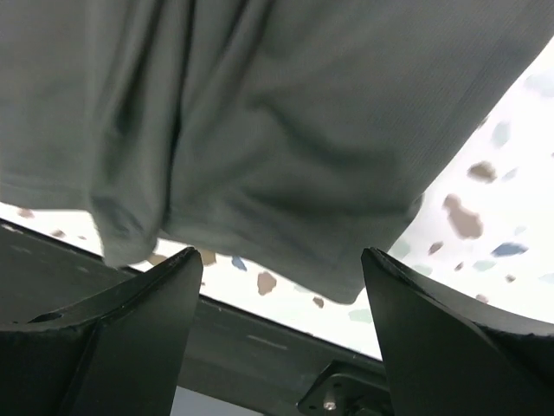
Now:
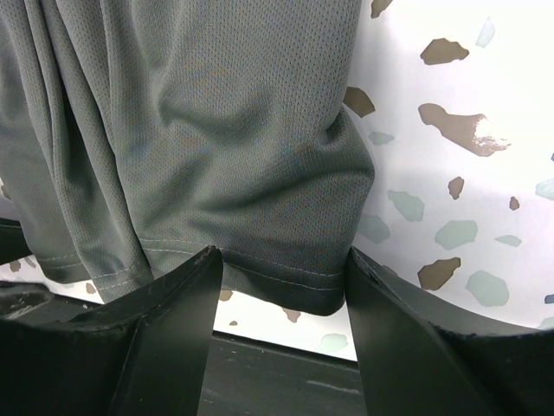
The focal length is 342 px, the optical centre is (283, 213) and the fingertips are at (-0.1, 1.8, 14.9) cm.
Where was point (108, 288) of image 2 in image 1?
[118, 246]
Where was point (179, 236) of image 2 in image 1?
[213, 213]
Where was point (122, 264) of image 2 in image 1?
[140, 226]
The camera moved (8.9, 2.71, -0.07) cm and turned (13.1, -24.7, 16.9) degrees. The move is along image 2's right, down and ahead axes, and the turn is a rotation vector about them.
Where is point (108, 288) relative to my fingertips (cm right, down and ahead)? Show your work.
In image 1: (118, 246)
Lens distortion: small
With the camera's turn undone = (118, 246) rotated by (-13.1, 24.7, -16.9) degrees = (298, 346)
Parallax in x = 298 - 108 = 190 px
Pixels from centre = 298 - 283 = 15 px
Depth = (focal length * move right - pixels from centre * move ahead) / parallax = (342 * 8.9 - 15 * (-0.07)) / 190 = (3043.8 - (-1.05)) / 190 = 3044.85 / 190 = 16.0 cm
Right of the camera = (x - centre x) * depth / focal length = (108 - 283) * 16.0 / 342 = -8.2 cm
Down from the camera = (y - centre y) * depth / focal length = (288 - 213) * 16.0 / 342 = 3.5 cm
Offset = (right, down, depth) - fingertips = (-8.2, 3.5, 16.0) - (-0.1, 1.8, 14.9) = (-8.1, 1.7, 1.1) cm
Would closing now pinch that exact spot? no
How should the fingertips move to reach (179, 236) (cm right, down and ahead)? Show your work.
In image 1: (213, 213)
Lens distortion: small
With the camera's turn undone = (213, 213) rotated by (-13.1, 24.7, -16.9) degrees = (377, 292)
Parallax in x = 377 - 179 = 198 px
Pixels from centre = 377 - 283 = 94 px
Depth = (focal length * move right - pixels from centre * move ahead) / parallax = (342 * 8.9 - 94 * (-0.07)) / 198 = (3043.8 - (-6.58)) / 198 = 3050.38 / 198 = 15.4 cm
Right of the camera = (x - centre x) * depth / focal length = (179 - 283) * 15.4 / 342 = -4.7 cm
Down from the camera = (y - centre y) * depth / focal length = (236 - 213) * 15.4 / 342 = 1.0 cm
Offset = (right, down, depth) - fingertips = (-4.7, 1.0, 15.4) - (-0.1, 1.8, 14.9) = (-4.6, -0.8, 0.5) cm
Would closing now pinch that exact spot? maybe
